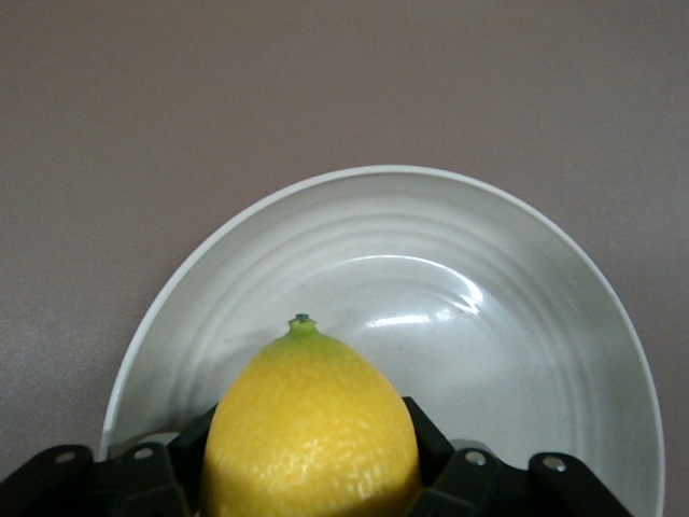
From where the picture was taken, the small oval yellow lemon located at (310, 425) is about 96 millimeters away.
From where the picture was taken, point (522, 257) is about 167 millimeters away.
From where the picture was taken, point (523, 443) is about 162 millimeters away.
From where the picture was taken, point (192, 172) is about 164 millimeters away.
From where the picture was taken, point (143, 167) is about 160 millimeters away.
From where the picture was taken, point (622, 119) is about 214 millimeters away.
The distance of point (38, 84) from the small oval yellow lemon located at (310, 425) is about 163 millimeters.
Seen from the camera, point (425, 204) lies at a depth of 161 millimeters.
